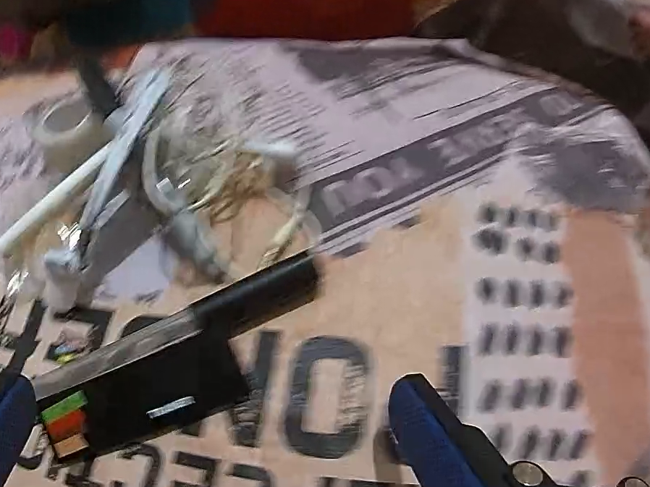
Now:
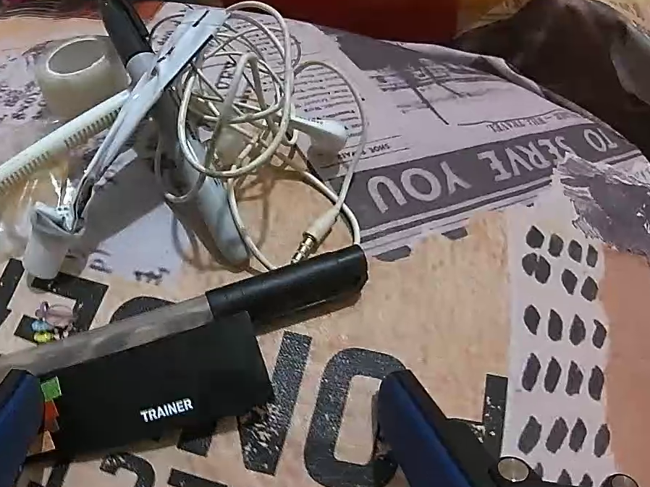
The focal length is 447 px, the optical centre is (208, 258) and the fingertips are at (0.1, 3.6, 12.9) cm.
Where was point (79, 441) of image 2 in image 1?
[103, 438]
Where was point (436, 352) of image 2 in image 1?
[393, 332]
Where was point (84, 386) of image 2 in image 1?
[102, 394]
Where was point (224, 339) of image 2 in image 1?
[209, 341]
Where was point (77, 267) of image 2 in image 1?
[88, 298]
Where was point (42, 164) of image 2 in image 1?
[49, 216]
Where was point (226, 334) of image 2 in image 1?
[211, 338]
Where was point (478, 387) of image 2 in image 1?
[434, 358]
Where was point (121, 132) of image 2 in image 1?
[106, 182]
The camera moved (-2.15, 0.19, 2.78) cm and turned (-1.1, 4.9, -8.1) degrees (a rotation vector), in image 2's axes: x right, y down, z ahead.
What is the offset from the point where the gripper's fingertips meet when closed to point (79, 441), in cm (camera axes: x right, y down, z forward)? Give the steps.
In image 1: (103, 438)
Lens distortion: large, but it has little effect on this depth
Without the rotation = (103, 438) rotated by (1.1, -4.9, 8.1) degrees = (38, 413)
Parallax in x = 38 - 79 = -41 px
Pixels from centre = 38 - 208 = -170 px
Depth = (focal length * move right - pixels from centre * move ahead) / parallax = (447 * (-2.15) - (-170) * 2.78) / (-41) = (-961.05 - (-472.6)) / (-41) = -488.45 / (-41) = 11.9 cm
Right of the camera: about -3.8 cm
Down from the camera: about 5.4 cm
From the fingertips = (right, down, depth) - fingertips = (-3.8, 5.4, 11.9) - (0.1, 3.6, 12.9) = (-3.9, 1.8, -1.0) cm
Is that point where the fingertips would close? maybe
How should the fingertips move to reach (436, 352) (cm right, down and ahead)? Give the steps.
In image 1: (393, 332)
Lens distortion: too large to triangulate
Estimated depth: about 11.8 cm
Right of the camera: about 6.8 cm
Down from the camera: about 2.8 cm
From the fingertips = (right, down, depth) - fingertips = (6.8, 2.8, 11.8) - (0.1, 3.6, 12.9) = (6.7, -0.8, -1.1) cm
Is that point where the fingertips would close? no
